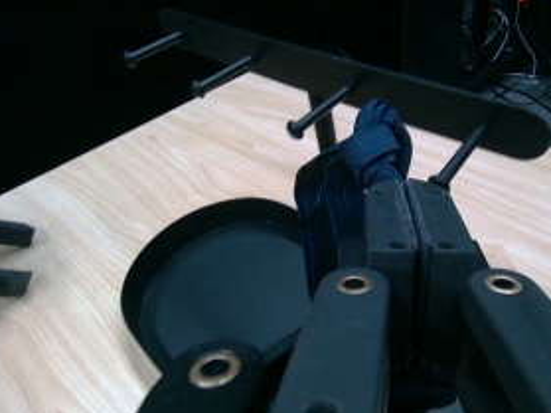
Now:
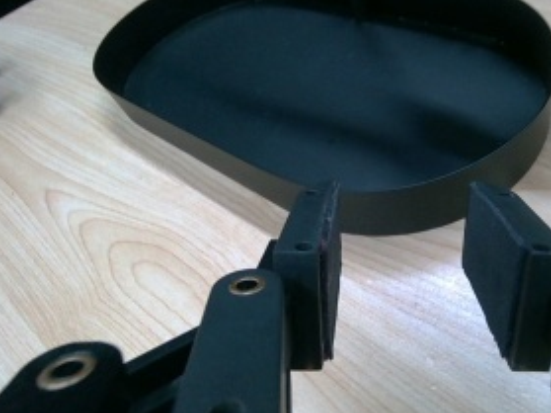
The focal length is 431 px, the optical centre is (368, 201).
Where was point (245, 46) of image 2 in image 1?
[251, 279]
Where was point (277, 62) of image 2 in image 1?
[275, 308]
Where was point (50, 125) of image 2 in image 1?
[71, 328]
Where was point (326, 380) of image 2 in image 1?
out of view
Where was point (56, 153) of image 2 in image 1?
[72, 366]
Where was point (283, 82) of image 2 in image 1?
[277, 334]
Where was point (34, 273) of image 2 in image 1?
out of view
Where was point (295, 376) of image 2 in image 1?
out of view
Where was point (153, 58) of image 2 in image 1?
[170, 270]
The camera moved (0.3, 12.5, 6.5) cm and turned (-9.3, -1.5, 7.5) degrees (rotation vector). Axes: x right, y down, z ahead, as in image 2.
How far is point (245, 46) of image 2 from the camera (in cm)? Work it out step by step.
Match in image 1: (251, 279)
Lens distortion: small
Without the rotation = (251, 279) rotated by (9.3, 1.5, -7.5) degrees = (271, 222)
Parallax in y = 222 - 46 = 176 px
Pixels from centre = 222 - 201 = 21 px
Depth = (focal length · move down - pixels from centre · move ahead) / parallax = (431 · 12.5 - 21 · 6.5) / 176 = (5387.5 - 136.5) / 176 = 5251 / 176 = 29.8 cm
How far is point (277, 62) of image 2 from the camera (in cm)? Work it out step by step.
Match in image 1: (275, 308)
Lens distortion: small
Without the rotation = (275, 308) rotated by (9.3, 1.5, -7.5) degrees = (299, 246)
Parallax in y = 246 - 62 = 184 px
Pixels from centre = 246 - 201 = 45 px
Depth = (focal length · move down - pixels from centre · move ahead) / parallax = (431 · 12.5 - 45 · 6.5) / 184 = (5387.5 - 292.5) / 184 = 5095 / 184 = 27.7 cm
